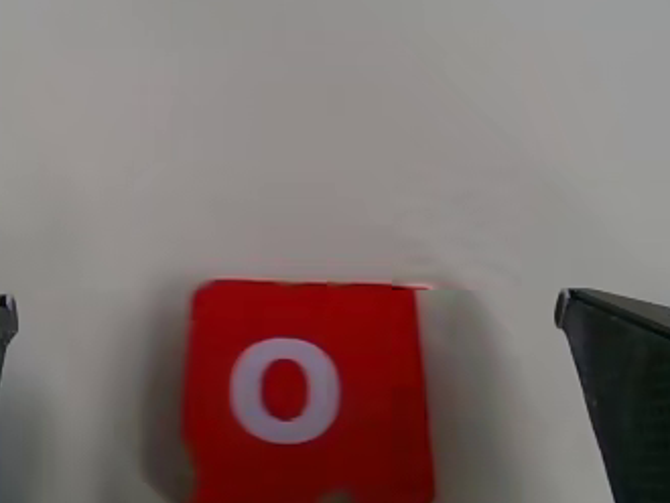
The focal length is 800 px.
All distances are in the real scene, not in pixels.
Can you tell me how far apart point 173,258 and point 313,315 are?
3.1 cm

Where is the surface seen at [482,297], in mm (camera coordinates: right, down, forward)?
(23, 7, 133)

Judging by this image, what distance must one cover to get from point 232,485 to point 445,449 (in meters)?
0.036

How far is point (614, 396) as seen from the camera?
9.3 centimetres

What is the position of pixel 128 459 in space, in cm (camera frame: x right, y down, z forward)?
(-3.0, 3.0, 11.5)

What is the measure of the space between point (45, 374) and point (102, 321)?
0.012 metres

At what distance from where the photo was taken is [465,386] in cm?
12.6

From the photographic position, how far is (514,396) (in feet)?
0.410

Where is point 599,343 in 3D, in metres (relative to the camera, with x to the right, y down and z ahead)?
(0.030, 0.011, 0.097)

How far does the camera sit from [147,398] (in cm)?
12.0

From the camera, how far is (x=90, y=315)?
125 mm

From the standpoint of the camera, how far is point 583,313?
0.330 ft

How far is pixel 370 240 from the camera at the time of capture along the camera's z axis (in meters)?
0.137

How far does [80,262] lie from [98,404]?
0.082 feet

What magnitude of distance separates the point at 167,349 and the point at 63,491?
0.026m

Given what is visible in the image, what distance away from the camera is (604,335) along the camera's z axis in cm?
9.5

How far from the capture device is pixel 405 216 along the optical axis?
0.459 ft

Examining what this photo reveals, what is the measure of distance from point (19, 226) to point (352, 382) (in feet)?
0.209
